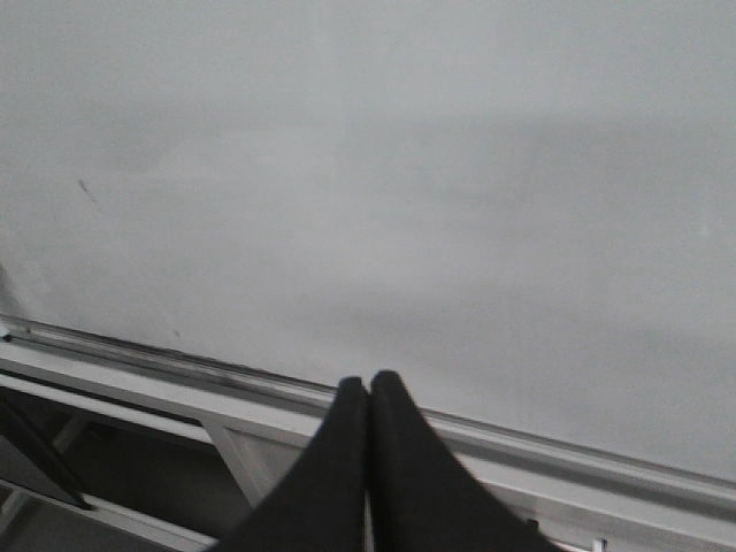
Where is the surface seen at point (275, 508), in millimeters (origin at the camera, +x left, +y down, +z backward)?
(12, 30, -69)

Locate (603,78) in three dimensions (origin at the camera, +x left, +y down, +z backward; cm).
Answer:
(-6.4, -5.1, -15.7)

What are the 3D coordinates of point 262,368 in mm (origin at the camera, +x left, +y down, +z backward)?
(63, 60, -324)

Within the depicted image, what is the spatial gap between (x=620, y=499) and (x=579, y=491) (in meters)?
0.020

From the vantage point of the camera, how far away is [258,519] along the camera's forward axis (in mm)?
67

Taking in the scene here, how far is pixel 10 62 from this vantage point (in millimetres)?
225

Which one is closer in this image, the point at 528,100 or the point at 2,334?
the point at 528,100

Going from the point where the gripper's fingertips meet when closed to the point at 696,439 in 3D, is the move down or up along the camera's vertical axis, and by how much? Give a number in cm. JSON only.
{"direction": "down", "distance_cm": 4.3}

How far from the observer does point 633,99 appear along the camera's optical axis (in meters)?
0.158

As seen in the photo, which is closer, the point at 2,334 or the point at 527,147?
the point at 527,147

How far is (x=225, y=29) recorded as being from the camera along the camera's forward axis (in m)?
0.184

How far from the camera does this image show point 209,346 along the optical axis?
32.7 cm

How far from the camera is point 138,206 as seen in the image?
0.852 feet

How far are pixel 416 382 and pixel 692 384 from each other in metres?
0.119

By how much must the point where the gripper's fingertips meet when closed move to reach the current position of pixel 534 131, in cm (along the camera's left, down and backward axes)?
(-4.9, -7.2, -5.6)

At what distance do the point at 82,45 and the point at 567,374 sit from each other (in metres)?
0.229

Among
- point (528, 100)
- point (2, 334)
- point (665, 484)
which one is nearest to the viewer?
point (528, 100)

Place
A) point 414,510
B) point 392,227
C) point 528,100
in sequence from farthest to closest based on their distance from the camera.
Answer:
point 392,227 > point 528,100 > point 414,510

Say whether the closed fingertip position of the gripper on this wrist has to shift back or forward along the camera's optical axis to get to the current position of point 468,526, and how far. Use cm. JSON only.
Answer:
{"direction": "back", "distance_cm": 5.3}

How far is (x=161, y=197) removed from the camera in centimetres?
25.0

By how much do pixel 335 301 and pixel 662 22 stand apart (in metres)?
0.167

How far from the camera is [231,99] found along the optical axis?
202mm

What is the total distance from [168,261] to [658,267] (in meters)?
0.218

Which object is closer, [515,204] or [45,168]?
[515,204]

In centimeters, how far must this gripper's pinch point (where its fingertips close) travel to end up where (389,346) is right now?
15.2

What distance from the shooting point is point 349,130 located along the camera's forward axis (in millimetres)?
194

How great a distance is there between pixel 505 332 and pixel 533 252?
46 mm
